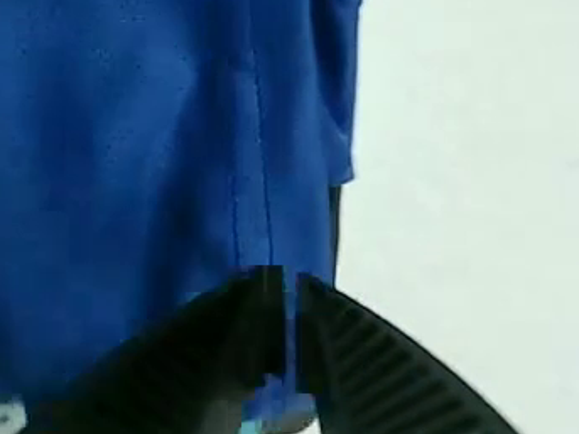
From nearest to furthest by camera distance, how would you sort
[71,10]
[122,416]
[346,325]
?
[122,416], [346,325], [71,10]

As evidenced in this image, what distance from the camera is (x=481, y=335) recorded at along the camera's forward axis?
10.10 inches

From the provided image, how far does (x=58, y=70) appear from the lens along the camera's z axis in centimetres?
15.3

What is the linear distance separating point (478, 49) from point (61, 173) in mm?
162

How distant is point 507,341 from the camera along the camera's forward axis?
0.854 ft

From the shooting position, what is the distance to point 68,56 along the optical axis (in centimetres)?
15.4

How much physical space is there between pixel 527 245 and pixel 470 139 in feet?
0.142

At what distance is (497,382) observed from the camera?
25.8cm

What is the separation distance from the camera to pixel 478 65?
0.261m

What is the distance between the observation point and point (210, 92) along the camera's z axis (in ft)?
0.525

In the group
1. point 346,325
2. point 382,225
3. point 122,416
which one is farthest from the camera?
point 382,225

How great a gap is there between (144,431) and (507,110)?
0.663ft

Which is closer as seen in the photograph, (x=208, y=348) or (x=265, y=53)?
(x=208, y=348)

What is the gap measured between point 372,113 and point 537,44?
7.4cm

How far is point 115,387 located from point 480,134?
7.27 inches

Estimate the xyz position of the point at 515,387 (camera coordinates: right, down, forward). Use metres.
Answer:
(0.078, 0.058, 0.261)

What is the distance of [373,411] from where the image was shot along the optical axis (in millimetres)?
102

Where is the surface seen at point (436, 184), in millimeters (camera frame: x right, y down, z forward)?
(49, -11, 252)

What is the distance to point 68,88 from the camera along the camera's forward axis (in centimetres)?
15.4

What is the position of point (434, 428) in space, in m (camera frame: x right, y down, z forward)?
(0.018, 0.027, 0.097)

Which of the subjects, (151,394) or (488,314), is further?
(488,314)

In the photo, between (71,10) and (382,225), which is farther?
(382,225)

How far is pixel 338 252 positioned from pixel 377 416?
139 mm
